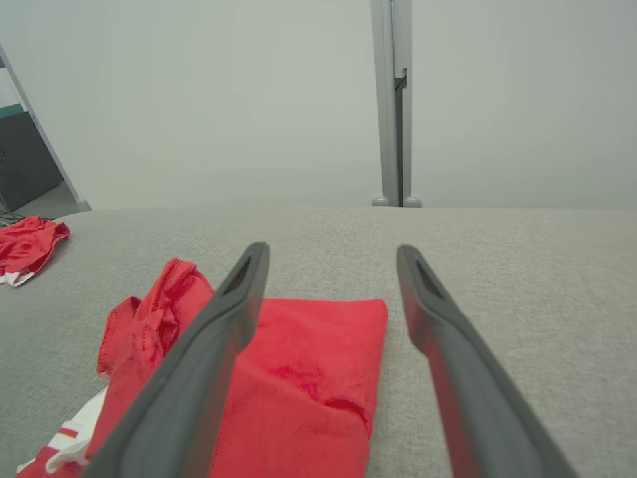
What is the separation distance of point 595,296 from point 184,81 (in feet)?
2.677

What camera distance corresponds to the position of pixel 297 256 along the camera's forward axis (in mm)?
346

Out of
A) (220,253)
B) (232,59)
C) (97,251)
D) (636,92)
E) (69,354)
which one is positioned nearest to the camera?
(69,354)

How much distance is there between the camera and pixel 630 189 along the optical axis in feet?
1.798

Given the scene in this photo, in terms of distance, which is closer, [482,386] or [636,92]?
[482,386]

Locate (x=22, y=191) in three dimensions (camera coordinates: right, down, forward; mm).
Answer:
(-1668, -268, 1849)

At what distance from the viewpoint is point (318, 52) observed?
0.606 metres

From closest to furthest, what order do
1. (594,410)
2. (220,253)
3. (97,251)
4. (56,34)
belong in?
(594,410) < (220,253) < (97,251) < (56,34)

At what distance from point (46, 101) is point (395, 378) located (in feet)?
3.764

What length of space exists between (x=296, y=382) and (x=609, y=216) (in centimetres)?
39.1

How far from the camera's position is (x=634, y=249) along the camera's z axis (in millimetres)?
282

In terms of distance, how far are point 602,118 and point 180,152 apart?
900 millimetres

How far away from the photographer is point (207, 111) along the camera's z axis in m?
0.752

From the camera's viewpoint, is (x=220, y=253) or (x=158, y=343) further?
(x=220, y=253)

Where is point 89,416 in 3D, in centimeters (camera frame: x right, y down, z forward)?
(-14.9, 11.5, 21.3)

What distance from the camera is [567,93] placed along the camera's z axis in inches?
19.98

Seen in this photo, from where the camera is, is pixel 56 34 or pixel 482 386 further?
pixel 56 34

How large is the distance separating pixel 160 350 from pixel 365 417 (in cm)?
12.0

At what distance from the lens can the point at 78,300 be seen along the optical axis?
13.46 inches

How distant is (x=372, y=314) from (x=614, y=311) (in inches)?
7.24

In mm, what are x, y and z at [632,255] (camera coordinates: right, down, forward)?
(289, 16, 274)

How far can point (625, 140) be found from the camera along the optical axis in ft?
1.678

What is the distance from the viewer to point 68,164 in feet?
3.286
